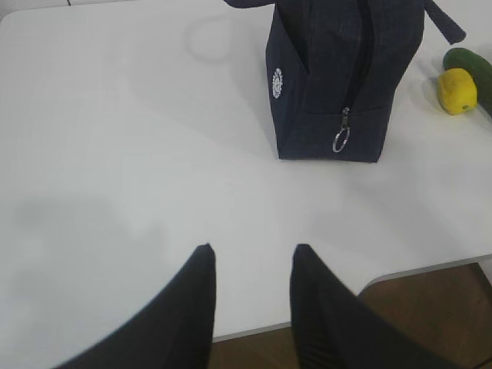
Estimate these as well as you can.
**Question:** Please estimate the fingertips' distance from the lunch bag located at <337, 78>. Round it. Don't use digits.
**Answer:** Thirty centimetres.

